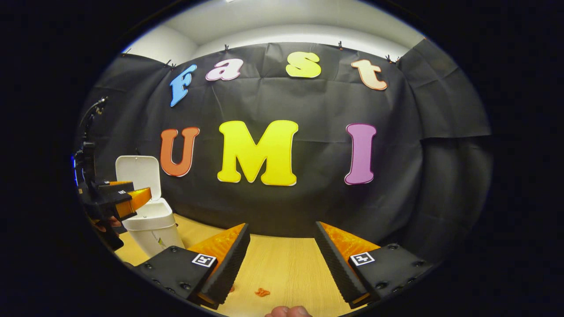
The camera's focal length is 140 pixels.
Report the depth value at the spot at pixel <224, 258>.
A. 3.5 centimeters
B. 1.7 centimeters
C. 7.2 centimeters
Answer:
C
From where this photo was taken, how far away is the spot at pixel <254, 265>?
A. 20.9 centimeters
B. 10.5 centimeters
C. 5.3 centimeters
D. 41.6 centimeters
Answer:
D
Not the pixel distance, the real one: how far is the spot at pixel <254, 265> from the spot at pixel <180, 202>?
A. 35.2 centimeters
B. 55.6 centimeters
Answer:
B
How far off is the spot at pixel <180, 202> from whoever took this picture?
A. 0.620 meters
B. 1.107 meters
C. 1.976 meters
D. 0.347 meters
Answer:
A
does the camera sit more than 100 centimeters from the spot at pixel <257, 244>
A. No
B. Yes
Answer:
A
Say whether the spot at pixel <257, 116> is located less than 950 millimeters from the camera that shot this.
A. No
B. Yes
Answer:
B
